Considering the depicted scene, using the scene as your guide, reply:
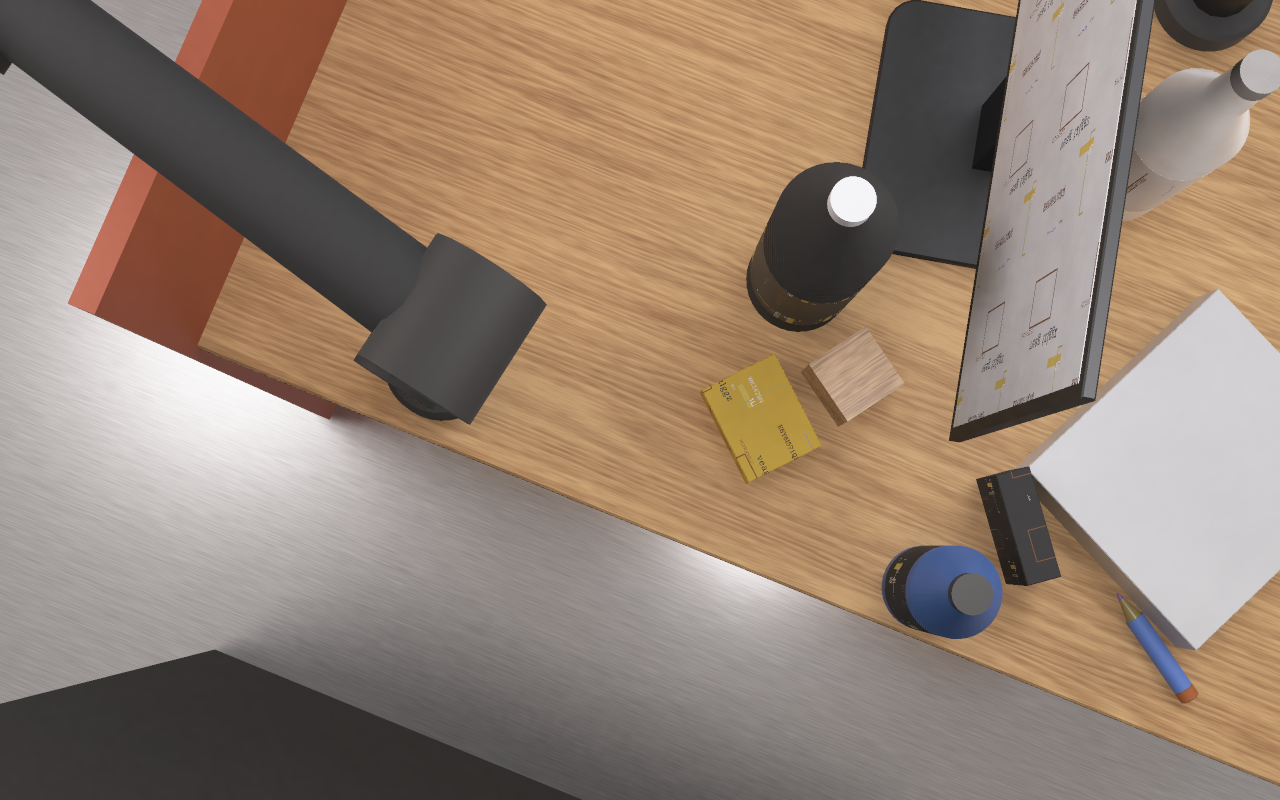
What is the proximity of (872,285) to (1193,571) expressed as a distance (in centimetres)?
34.7

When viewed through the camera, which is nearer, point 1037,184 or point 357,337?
point 1037,184

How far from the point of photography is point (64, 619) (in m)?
1.929

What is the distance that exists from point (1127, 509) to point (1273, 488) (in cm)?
12.0

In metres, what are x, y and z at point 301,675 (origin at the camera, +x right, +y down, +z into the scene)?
(-0.413, 0.336, 1.927)

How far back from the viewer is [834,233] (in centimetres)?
105.2

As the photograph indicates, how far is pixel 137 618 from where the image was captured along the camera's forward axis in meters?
1.930

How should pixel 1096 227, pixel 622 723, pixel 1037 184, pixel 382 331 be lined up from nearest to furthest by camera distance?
pixel 382 331 → pixel 1096 227 → pixel 1037 184 → pixel 622 723

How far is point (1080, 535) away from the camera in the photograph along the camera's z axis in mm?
1291

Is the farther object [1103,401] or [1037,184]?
[1103,401]

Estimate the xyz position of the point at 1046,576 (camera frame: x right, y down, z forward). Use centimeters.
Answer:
(32.0, 13.9, 124.2)

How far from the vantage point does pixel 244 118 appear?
0.839m

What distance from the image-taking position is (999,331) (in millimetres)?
1069

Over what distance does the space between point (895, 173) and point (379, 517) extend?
882 millimetres

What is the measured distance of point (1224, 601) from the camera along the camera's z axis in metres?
1.265

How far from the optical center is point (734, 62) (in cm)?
134.9

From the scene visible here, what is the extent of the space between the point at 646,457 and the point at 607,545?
646 mm
